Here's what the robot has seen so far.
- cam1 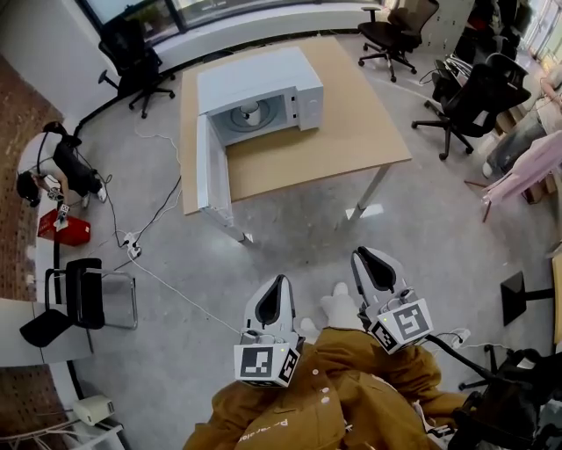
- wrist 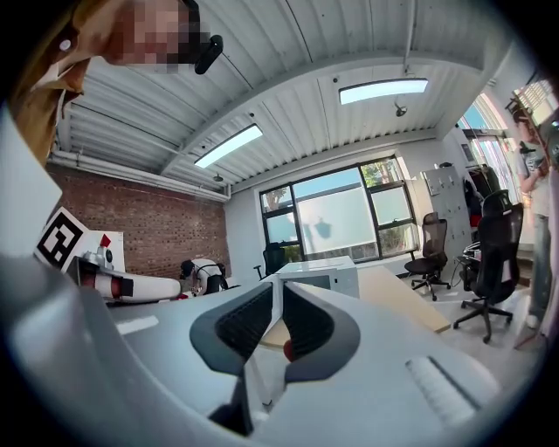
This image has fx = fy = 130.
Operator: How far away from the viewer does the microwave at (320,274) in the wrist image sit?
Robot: Approximately 0.63 meters.
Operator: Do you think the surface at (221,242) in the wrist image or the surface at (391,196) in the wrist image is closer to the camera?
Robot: The surface at (391,196) in the wrist image.
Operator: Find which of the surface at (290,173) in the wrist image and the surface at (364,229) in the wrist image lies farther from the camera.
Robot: The surface at (290,173) in the wrist image.
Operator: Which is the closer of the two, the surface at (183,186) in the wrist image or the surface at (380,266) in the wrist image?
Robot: The surface at (380,266) in the wrist image.
